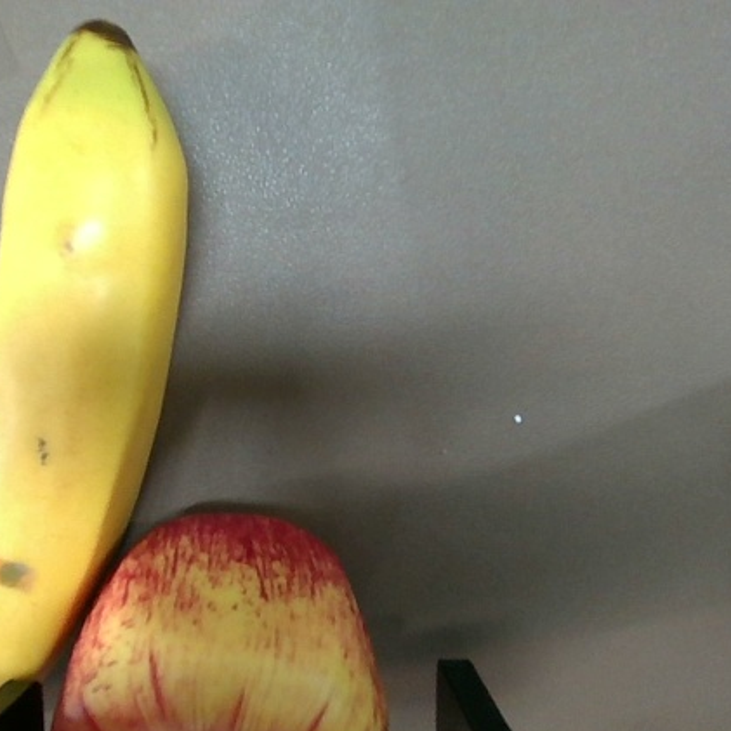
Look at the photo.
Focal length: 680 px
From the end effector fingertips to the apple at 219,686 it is 54 mm.
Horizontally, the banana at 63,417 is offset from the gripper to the left.
